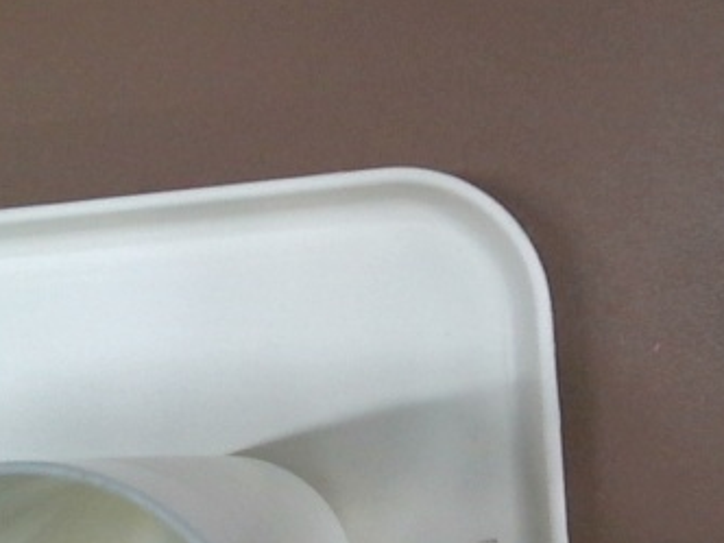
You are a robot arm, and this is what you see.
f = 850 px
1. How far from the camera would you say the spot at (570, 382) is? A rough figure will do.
19cm.
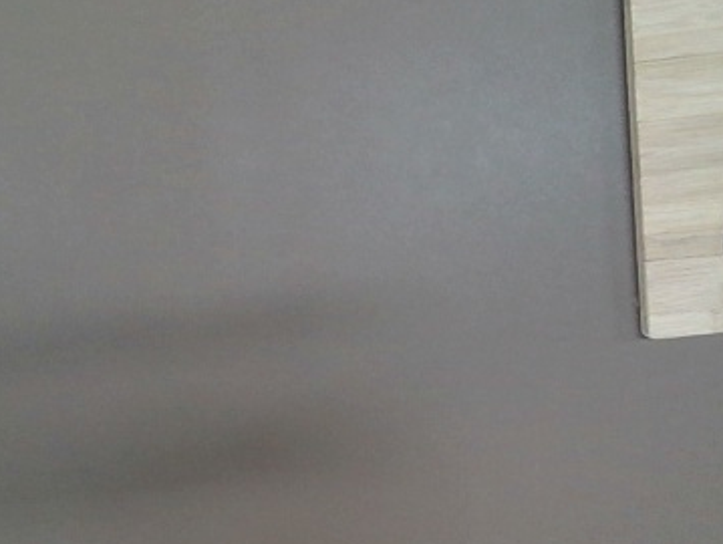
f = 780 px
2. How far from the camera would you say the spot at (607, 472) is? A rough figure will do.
56cm.
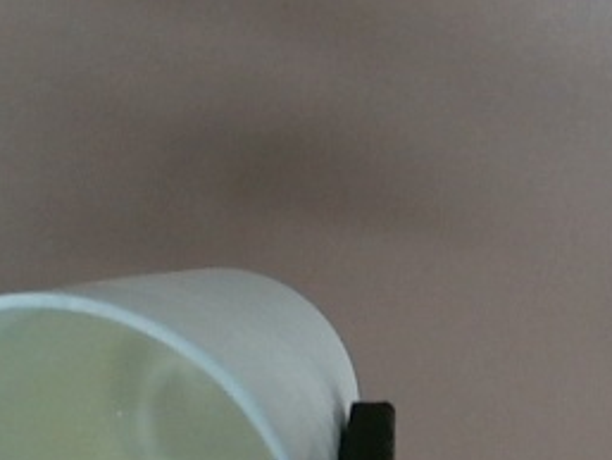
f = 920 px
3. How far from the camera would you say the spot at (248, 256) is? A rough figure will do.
37cm.
